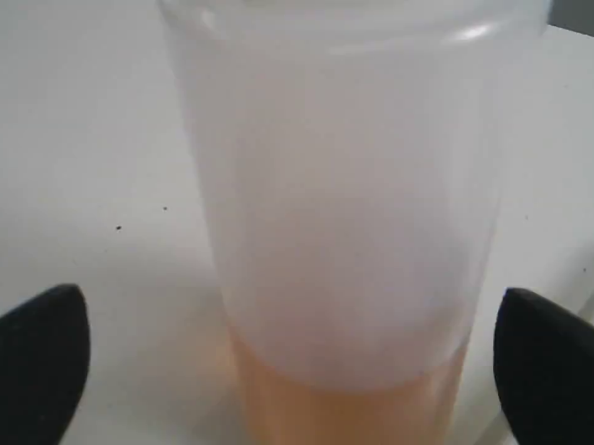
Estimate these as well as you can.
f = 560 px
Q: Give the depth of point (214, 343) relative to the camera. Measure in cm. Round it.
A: 22 centimetres
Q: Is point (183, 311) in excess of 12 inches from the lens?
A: No
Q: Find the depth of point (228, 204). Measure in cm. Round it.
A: 27 centimetres
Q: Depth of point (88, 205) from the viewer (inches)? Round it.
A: 11 inches
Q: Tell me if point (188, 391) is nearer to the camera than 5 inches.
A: No
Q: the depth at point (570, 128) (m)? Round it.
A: 0.31 metres
